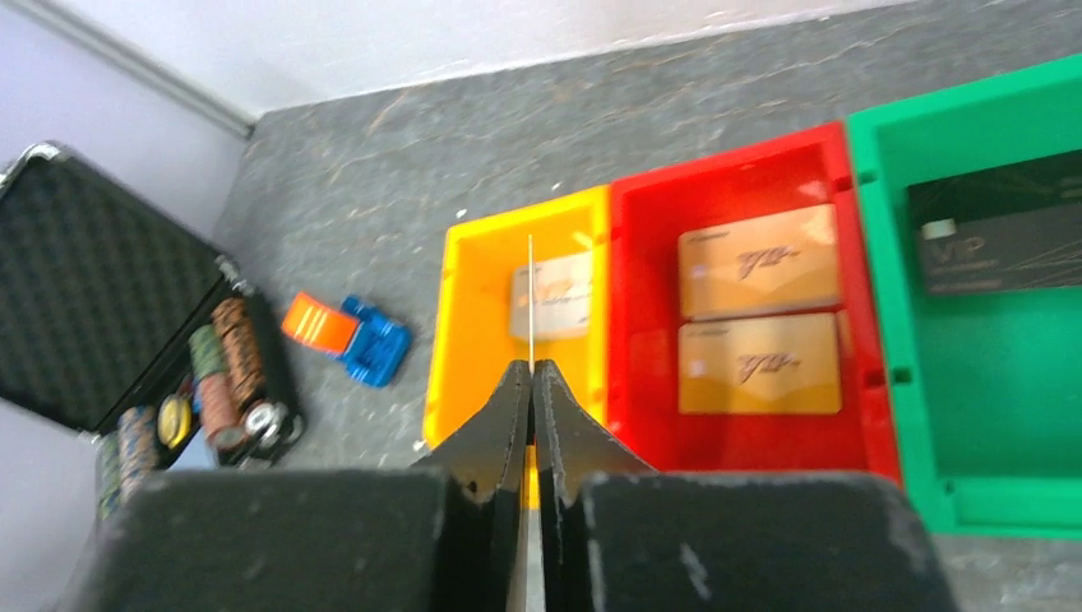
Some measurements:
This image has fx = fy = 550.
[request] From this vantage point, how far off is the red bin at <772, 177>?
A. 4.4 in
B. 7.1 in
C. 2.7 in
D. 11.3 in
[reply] D. 11.3 in
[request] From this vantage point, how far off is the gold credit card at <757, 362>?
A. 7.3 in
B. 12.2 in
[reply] B. 12.2 in
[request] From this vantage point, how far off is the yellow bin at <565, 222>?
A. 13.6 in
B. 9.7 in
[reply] A. 13.6 in
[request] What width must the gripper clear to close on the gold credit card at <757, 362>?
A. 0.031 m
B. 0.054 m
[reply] B. 0.054 m
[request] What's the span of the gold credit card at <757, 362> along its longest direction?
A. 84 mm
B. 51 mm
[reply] A. 84 mm
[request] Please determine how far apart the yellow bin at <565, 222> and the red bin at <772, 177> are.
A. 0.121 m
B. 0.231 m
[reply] A. 0.121 m
